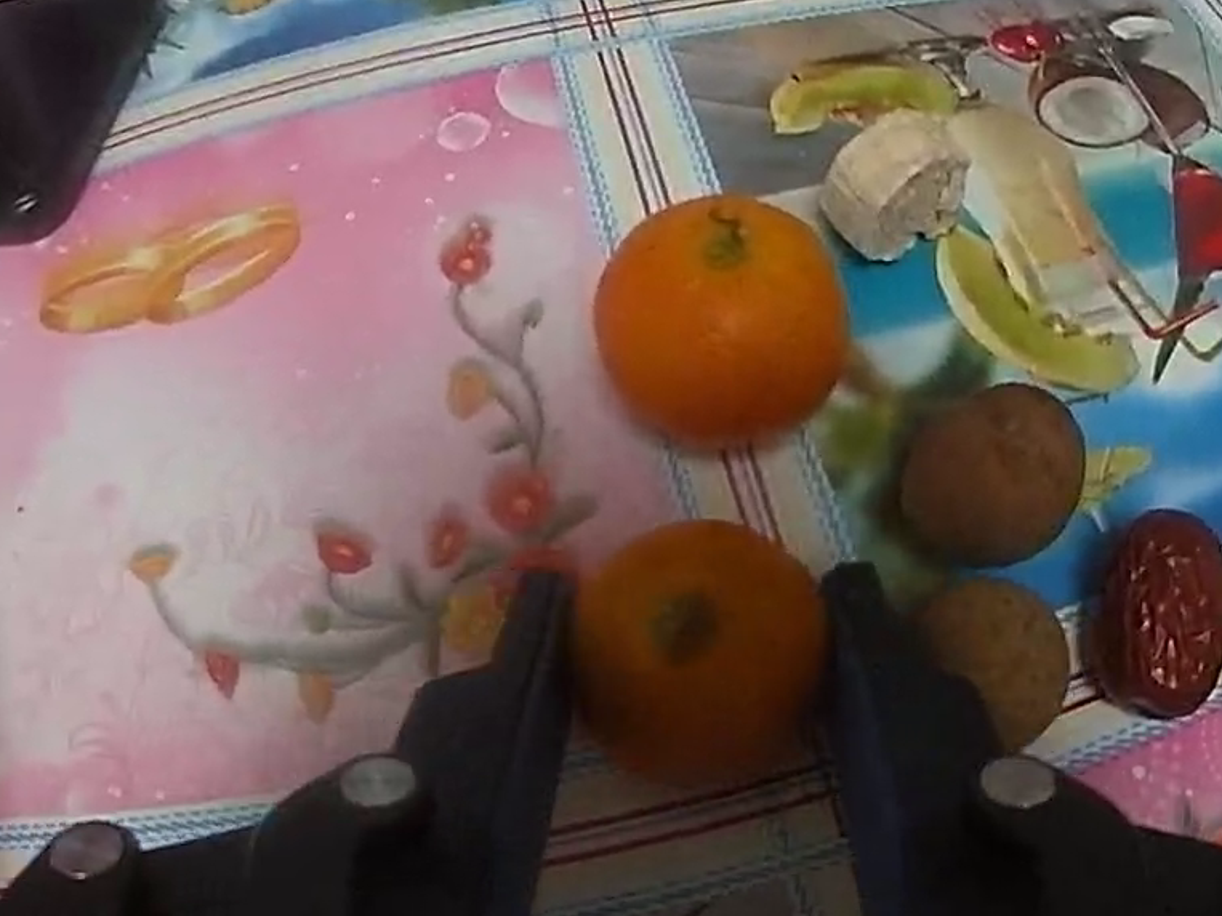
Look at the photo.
Horizontally in the photo, is the path from the wrinkled red date to the small orange seen at (699,655) to the right or to the left?
[A] right
[B] left

[B]

To get the beige chunk to the small orange seen at (699,655), which way does it have to go in the frame: down or up?
[A] up
[B] down

[B]

To get the beige chunk over to the small orange seen at (699,655), would it have to move closer to the camera or farther from the camera?
[A] farther
[B] closer

[B]

To bring the wrinkled red date to the beige chunk, should the robot move it toward the left or the right side of the image?
[A] right
[B] left

[B]

Is the small orange seen at (699,655) narrow enough for gripper fingers that max out at 3 inches?
[A] No
[B] Yes

[B]

